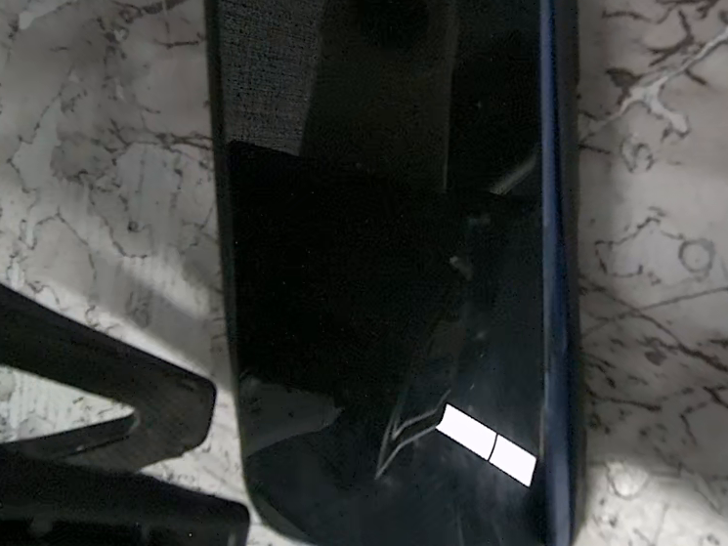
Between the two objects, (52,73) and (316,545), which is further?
(52,73)

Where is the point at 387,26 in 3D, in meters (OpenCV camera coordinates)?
(0.004, -0.040, 0.111)

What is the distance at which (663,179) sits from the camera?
9.9 centimetres

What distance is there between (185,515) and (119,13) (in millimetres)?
108

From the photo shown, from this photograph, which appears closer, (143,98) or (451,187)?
(451,187)

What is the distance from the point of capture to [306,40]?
0.122 meters

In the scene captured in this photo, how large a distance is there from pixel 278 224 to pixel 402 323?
0.032m

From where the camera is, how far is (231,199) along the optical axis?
5.51 inches

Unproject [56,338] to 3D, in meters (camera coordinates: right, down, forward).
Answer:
(-0.055, 0.011, 0.140)

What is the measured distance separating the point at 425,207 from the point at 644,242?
38 millimetres

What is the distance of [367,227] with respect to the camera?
122mm

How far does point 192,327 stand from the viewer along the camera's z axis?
0.170 meters

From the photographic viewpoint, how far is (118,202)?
176 mm

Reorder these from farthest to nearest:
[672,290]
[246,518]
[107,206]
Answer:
1. [107,206]
2. [246,518]
3. [672,290]

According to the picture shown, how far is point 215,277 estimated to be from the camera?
0.162 metres

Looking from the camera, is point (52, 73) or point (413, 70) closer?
point (413, 70)

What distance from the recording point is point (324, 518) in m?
0.142

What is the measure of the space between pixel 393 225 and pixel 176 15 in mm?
74

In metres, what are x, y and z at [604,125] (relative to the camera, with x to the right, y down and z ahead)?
(0.041, -0.023, 0.104)

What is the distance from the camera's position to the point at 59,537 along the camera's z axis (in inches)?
4.18

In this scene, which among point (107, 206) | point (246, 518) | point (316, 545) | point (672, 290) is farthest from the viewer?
point (107, 206)

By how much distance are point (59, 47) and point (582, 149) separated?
135 mm

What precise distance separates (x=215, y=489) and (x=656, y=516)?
0.107 meters
